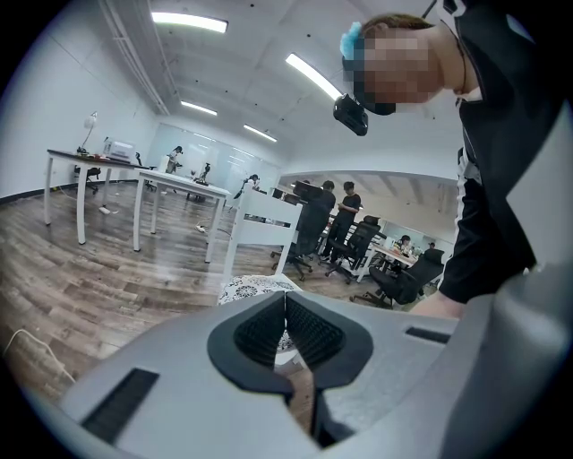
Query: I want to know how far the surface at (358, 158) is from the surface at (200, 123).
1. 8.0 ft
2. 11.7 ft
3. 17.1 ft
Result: 3
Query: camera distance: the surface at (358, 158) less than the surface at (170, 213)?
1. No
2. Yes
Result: 1
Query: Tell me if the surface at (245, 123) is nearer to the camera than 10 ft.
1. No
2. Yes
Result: 1
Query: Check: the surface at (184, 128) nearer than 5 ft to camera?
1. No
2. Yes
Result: 1
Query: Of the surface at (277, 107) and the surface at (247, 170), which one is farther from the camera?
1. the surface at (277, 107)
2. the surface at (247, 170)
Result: 2
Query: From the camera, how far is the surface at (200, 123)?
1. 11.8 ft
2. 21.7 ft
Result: 1
